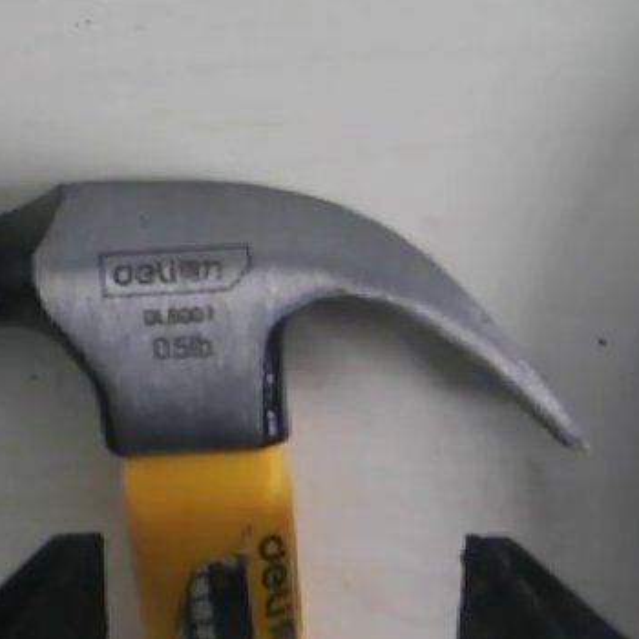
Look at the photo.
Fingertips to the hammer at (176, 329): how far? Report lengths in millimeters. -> 39
